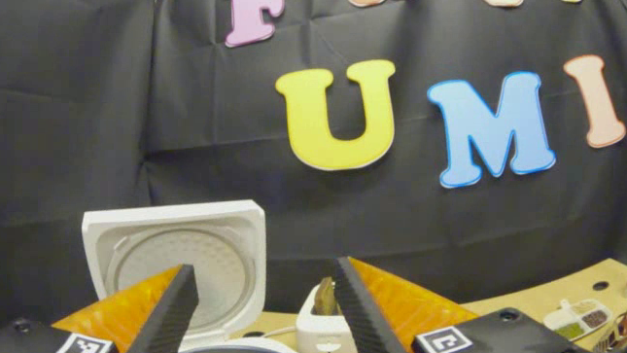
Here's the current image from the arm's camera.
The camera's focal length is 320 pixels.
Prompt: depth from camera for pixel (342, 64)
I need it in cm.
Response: about 84.7 centimeters

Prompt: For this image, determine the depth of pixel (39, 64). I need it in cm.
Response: about 56.3 centimeters

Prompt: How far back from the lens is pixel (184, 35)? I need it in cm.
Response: about 100.6 centimeters

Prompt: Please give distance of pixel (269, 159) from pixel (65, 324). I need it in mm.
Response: about 823 millimeters

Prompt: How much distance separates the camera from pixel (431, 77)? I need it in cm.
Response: about 78.2 centimeters

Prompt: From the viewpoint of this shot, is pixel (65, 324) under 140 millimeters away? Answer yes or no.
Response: yes

